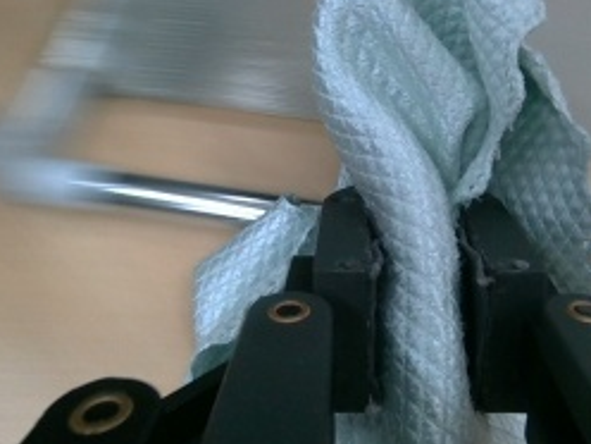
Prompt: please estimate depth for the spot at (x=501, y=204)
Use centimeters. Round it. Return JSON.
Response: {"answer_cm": 9}

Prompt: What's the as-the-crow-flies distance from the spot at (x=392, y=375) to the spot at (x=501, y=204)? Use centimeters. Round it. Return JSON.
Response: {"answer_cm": 4}

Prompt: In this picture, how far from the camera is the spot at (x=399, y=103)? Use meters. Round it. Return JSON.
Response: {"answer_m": 0.09}

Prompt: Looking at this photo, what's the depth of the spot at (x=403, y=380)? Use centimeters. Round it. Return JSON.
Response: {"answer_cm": 7}

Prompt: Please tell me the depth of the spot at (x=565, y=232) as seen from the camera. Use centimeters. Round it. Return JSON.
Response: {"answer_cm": 9}

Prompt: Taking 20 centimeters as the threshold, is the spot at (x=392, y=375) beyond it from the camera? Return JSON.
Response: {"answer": false}

